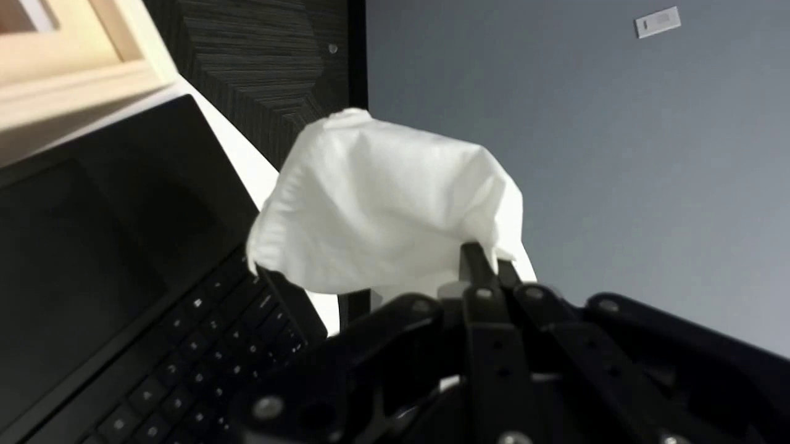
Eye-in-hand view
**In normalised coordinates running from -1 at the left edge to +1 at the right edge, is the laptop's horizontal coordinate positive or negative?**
negative

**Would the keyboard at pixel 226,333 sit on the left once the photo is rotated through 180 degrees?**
no

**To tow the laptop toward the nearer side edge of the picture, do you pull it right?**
no

